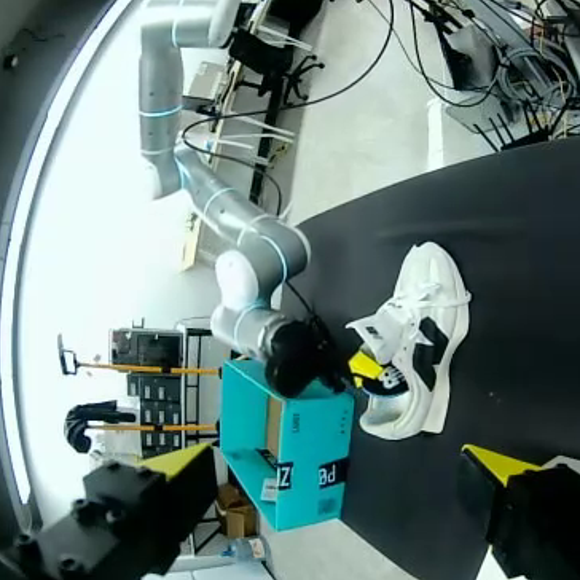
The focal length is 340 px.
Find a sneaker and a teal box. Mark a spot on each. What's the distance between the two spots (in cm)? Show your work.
Sneaker: pixel (415, 332), depth: about 42.9 cm
Teal box: pixel (290, 443), depth: about 57.8 cm
Gap in the image plane: about 27.1 cm
Depth gap = 57.8 - 42.9 = 14.9 cm
Straight-line distance = sqrt(gap in the image plane^2 + depth gap^2) = sqrt(27.1^2 + 14.9^2) = 30.9 cm
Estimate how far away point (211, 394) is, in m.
3.291
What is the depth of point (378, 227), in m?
0.625
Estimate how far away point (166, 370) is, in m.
2.434
